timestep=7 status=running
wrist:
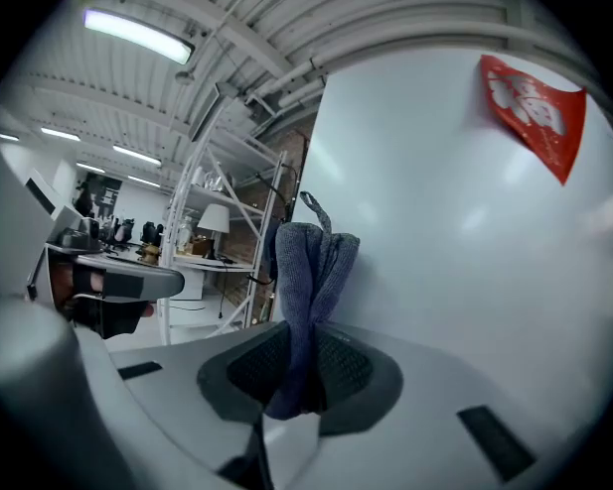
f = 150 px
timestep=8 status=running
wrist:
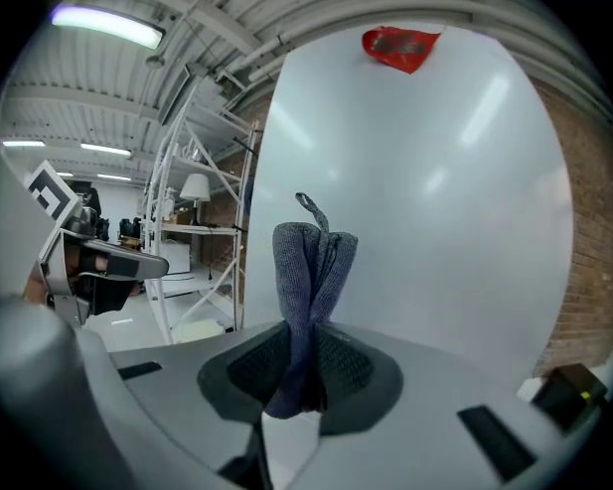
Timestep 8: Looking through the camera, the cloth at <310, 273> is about 105 mm away.
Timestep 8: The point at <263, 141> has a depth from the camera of 246 mm.
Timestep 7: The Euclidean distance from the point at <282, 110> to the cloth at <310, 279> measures 1681 mm.
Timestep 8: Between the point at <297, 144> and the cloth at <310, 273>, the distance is 205 mm.
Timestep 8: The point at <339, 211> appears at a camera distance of 179 mm.
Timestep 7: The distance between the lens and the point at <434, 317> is 76 mm.
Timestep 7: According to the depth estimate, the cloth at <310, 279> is 103 mm from the camera.
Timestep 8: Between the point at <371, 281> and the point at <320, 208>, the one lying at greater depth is the point at <320, 208>.
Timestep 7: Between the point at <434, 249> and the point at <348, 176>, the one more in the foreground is the point at <434, 249>.
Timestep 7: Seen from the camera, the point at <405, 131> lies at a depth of 106 mm.
